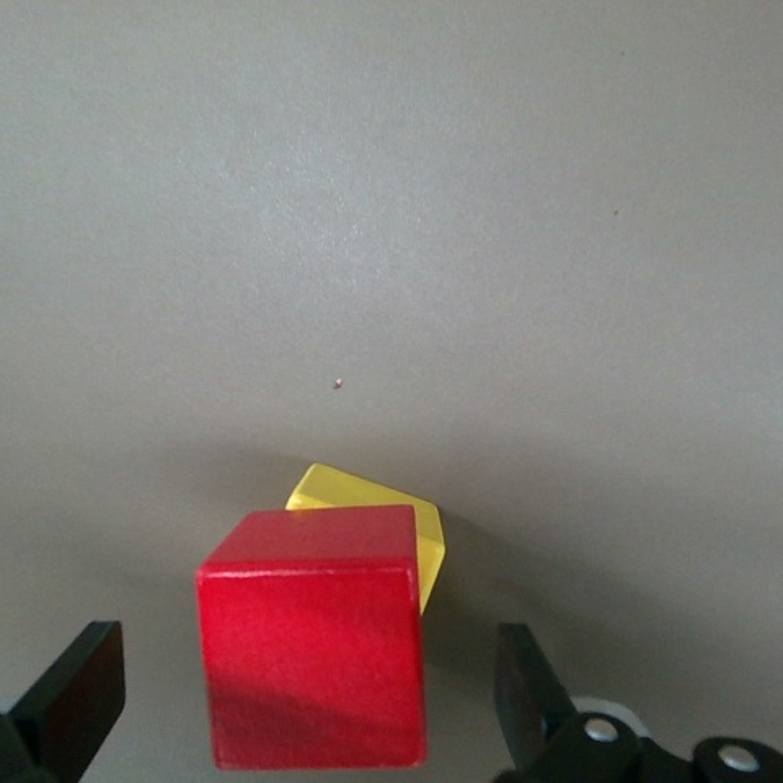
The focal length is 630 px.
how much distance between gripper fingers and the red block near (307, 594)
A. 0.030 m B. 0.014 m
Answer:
A. 0.030 m
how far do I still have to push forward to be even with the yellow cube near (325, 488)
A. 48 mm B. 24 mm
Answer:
A. 48 mm
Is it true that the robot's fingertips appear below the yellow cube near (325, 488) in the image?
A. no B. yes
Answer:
B. yes
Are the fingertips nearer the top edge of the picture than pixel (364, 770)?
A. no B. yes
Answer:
B. yes
